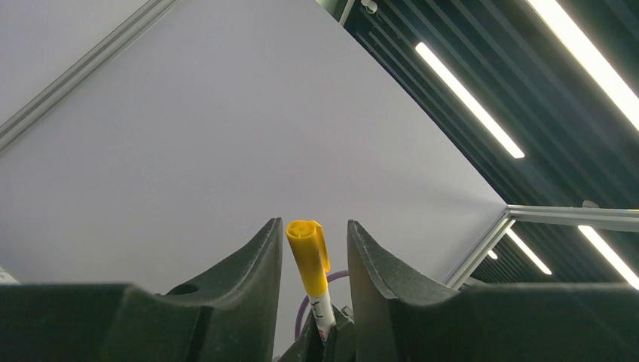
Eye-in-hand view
Question: What's the z-distance of the marker at (307, 253) from the camera (centimeters)? Roughly is fine. Leave out the unit.
Answer: 13

Question: For the enclosure walls at (226, 113) and point (266, 251), whose distance to the camera is larger?
Answer: enclosure walls at (226, 113)

Question: Give the depth of point (575, 107) relative to the camera. Report lengths in centimeters. Roughly is fine. Leave out the unit.
Answer: 203

Question: Which is the more faraway one, point (87, 66) or point (199, 282)?
Answer: point (87, 66)

Question: From where this photo was taken, how far away is point (113, 239) (centimeters)? Roughly is fine. Leave out the unit.
Answer: 76

